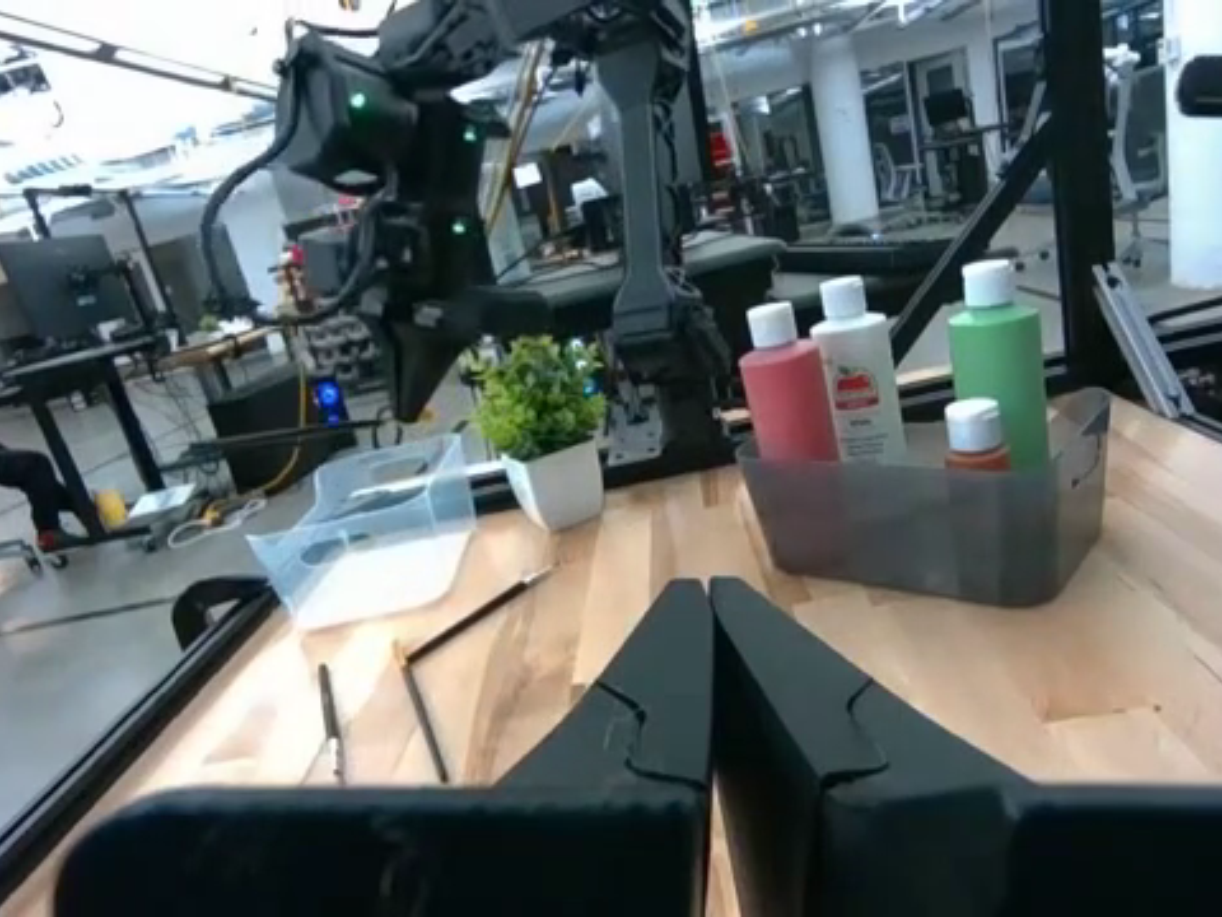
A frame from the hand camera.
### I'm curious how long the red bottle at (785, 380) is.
approximately 9.7cm

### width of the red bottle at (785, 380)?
approximately 4.7cm

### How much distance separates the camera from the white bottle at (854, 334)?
approximately 52.8cm

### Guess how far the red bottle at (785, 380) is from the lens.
approximately 50.1cm

